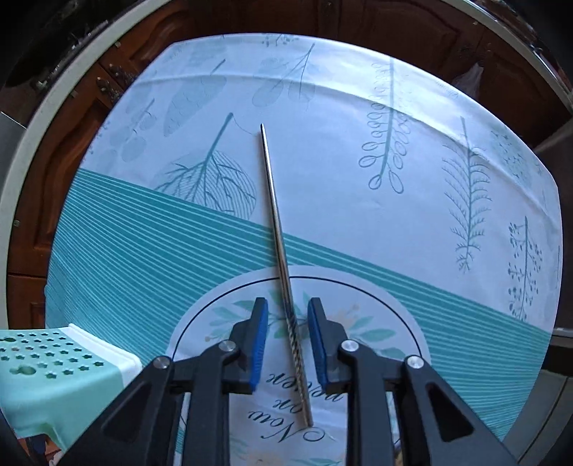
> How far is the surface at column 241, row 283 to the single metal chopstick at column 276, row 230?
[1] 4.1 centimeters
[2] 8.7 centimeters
1
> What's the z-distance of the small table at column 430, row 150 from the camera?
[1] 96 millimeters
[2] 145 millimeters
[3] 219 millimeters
2
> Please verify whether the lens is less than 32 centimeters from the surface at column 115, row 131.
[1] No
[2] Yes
2
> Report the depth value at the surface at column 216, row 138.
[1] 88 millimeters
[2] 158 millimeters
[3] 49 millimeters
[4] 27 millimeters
2
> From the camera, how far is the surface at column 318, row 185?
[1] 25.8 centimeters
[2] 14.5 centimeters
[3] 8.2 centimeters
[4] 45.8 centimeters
2
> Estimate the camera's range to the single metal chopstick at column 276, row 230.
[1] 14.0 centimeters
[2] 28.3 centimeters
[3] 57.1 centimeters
1
